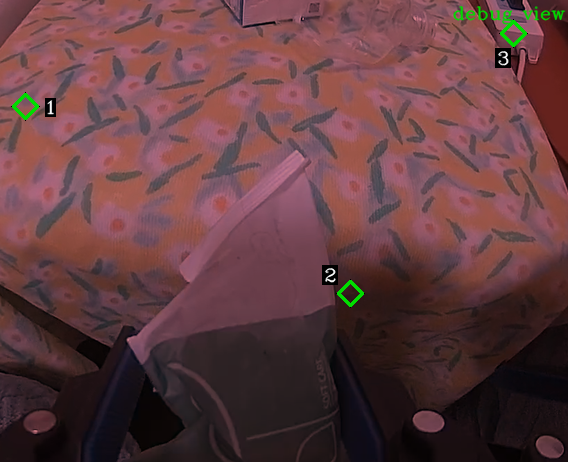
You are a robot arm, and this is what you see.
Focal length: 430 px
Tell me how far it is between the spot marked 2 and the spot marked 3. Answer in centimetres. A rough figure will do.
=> about 37cm
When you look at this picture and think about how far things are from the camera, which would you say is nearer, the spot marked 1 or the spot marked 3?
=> the spot marked 1
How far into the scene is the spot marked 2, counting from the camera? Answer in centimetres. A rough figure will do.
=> about 21cm
